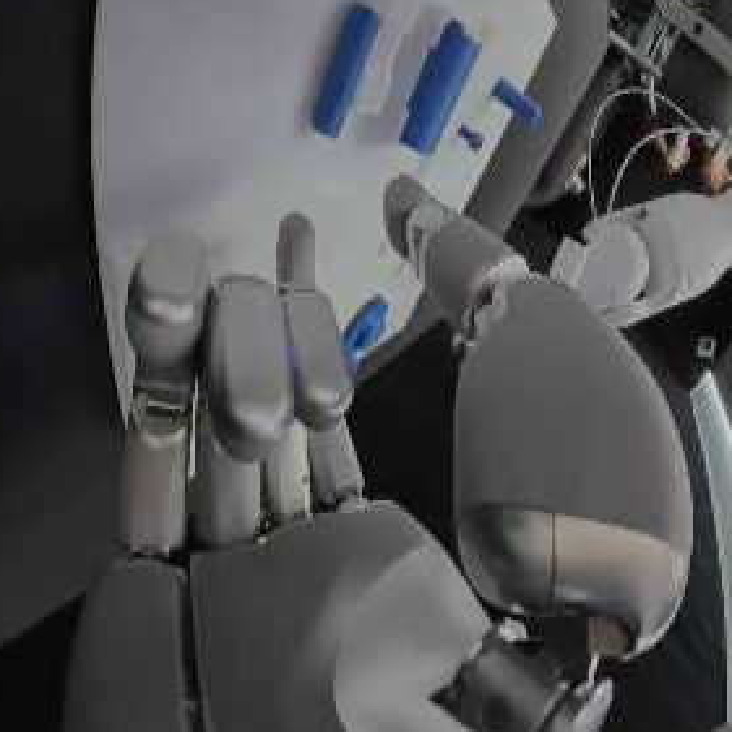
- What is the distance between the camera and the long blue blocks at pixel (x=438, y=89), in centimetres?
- approx. 16.2 centimeters
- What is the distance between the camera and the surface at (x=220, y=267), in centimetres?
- approx. 16.6 centimeters
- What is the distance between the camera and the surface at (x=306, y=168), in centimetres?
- approx. 16.6 centimeters
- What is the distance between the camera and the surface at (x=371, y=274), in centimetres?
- approx. 31.1 centimeters
